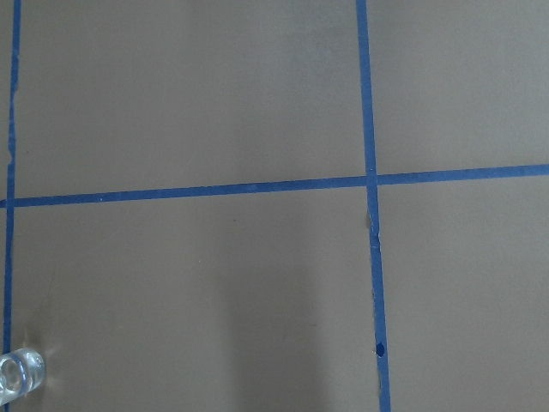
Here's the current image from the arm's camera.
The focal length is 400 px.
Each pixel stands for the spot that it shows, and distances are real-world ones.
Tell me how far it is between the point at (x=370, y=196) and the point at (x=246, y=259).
About 5.4 in
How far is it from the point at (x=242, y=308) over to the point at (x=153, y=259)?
About 4.2 in
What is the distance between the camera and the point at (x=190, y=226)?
About 16.3 in
